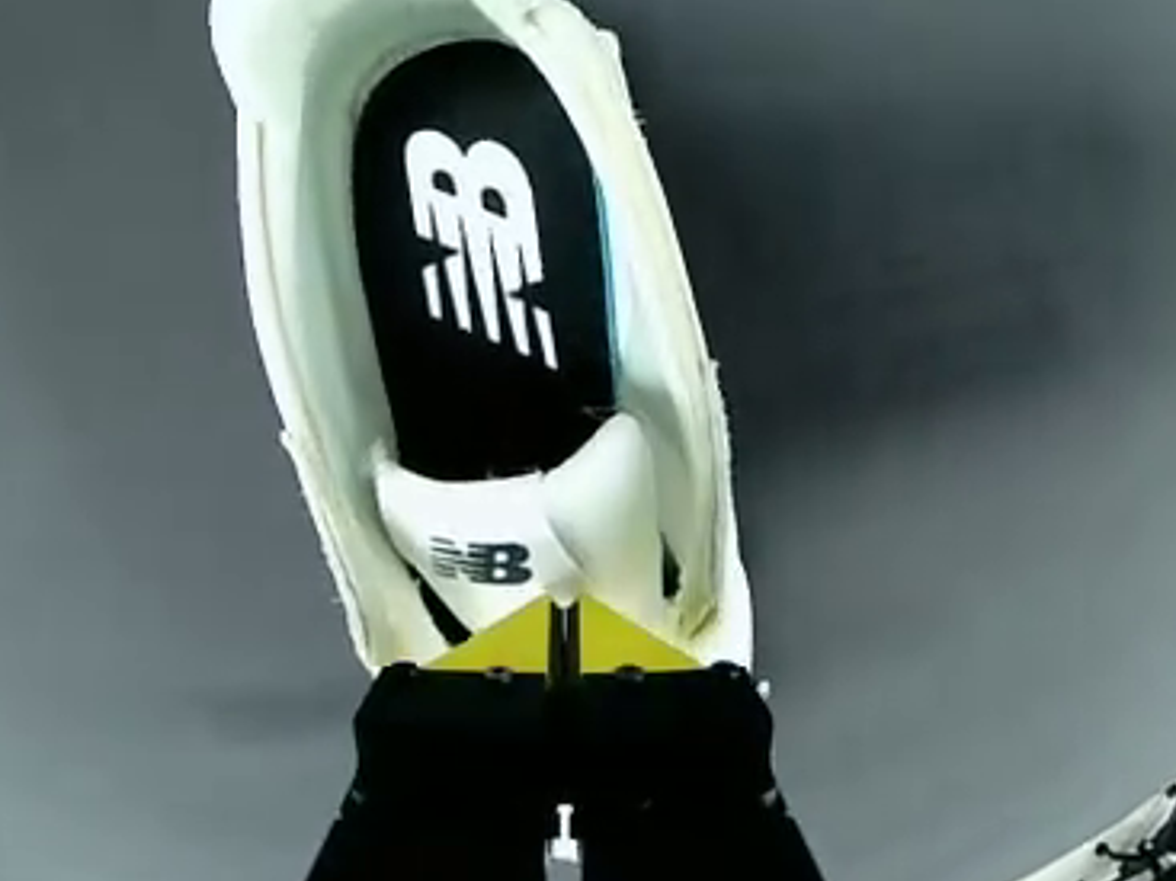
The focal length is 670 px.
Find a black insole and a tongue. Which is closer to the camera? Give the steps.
Black insole: pixel (479, 235), depth: about 15.3 cm
Tongue: pixel (495, 543), depth: about 10.0 cm
Comparison: 10.0 < 15.3
Closer to the camera: tongue
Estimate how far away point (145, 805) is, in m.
0.250
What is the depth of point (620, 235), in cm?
11.8
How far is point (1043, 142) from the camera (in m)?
0.189
